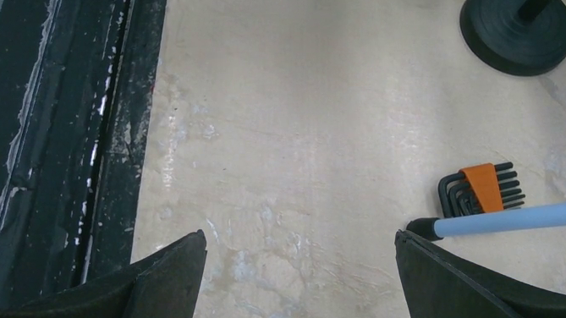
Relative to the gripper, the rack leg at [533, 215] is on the right.
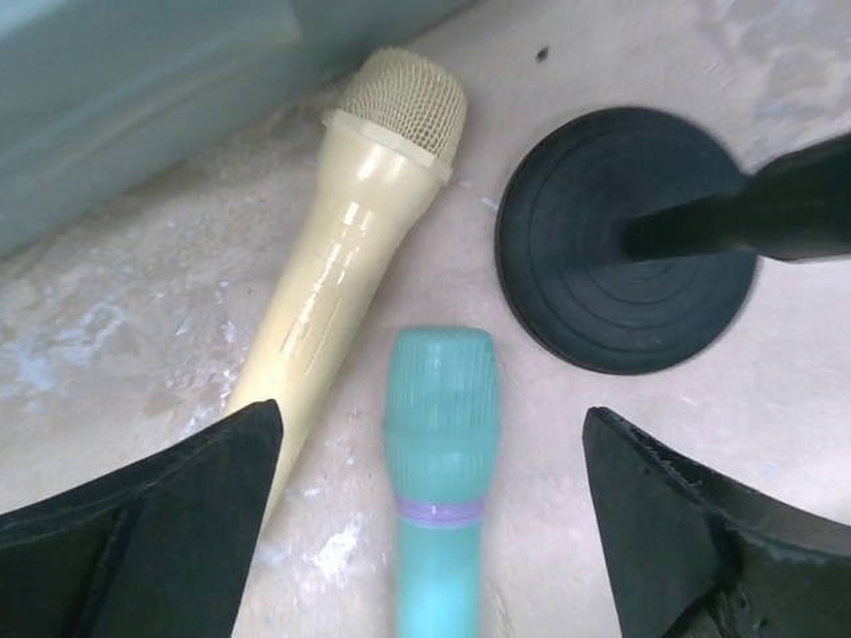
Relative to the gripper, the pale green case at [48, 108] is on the left.
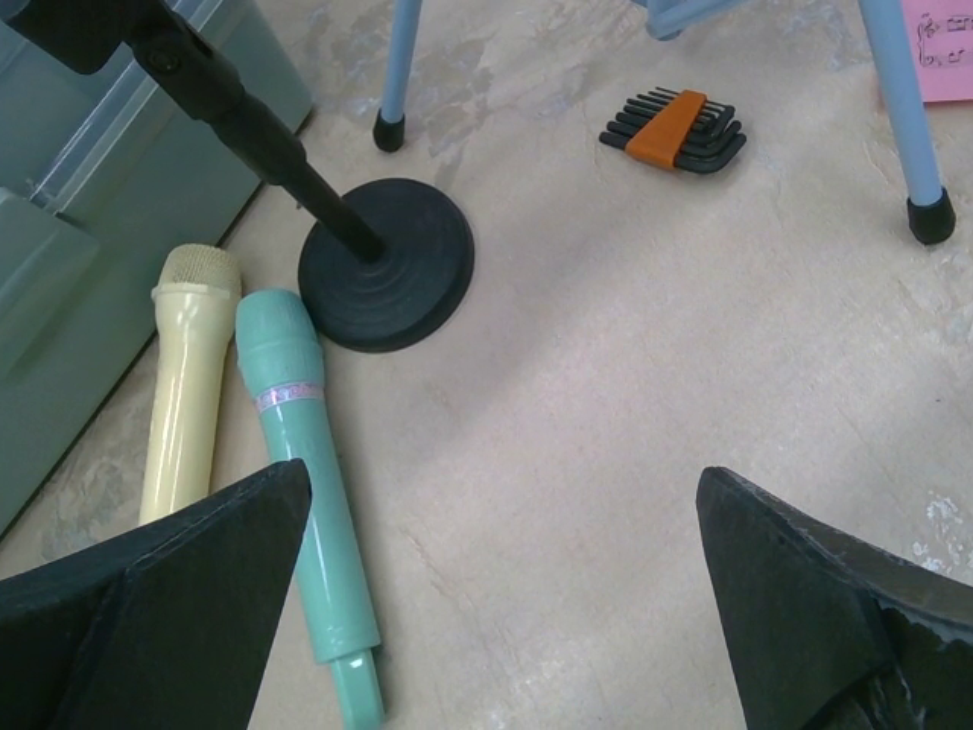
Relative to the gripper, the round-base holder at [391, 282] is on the left.
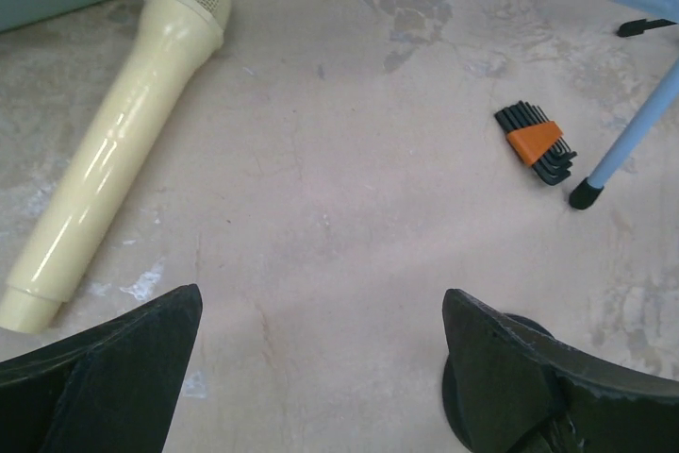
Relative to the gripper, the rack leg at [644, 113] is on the right.
